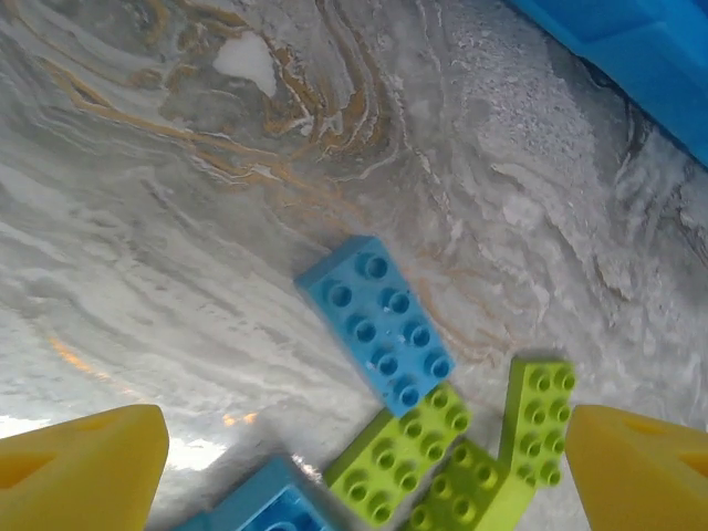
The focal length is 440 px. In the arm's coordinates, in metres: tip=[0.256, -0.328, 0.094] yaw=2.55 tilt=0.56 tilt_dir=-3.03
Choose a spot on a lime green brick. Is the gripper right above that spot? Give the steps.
Lime green brick: pixel (382, 467)
Where the gripper would land: (276, 343)
Gap right in the image ≈ 0.039 m
Gap up in the image ≈ -0.052 m
Image right, in the arm's axes = (cos(yaw), sin(yaw)) = (cos(2.55), sin(2.55)) = (-0.830, 0.558)
Image up, in the arm's axes = (-sin(yaw), cos(yaw)) = (-0.558, -0.830)
Move = gap right × image right + gap up × image up = 0.039 × (-0.830, 0.558) + (-0.052) × (-0.558, -0.830) = (-0.003, 0.065) m
New position = tip + move = (0.256, -0.328) + (-0.003, 0.065) = (0.253, -0.263) m
Distance to move = √((-0.003)² + 0.065²) = 0.065 m
Lined up (within 0.02 m)? 0.065 ≥ 0.02, so no
